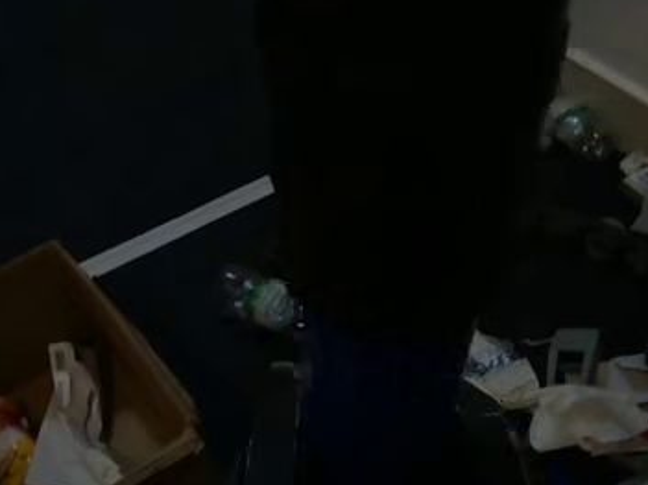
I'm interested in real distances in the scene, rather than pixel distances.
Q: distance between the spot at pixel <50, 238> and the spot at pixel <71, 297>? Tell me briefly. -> Estimated: 25.7 cm.
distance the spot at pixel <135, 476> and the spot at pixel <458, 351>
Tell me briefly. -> I get 57.6 cm.
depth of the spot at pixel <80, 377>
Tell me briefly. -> 79.3 cm.
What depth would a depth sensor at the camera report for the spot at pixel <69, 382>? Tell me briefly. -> Looks like 78.4 cm.
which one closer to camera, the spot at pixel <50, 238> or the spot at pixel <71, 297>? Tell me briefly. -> Closer: the spot at pixel <71, 297>
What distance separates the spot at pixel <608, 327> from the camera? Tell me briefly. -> Roughly 84.1 cm from the viewpoint.
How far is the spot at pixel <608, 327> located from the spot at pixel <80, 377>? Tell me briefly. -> I get 57.7 cm.
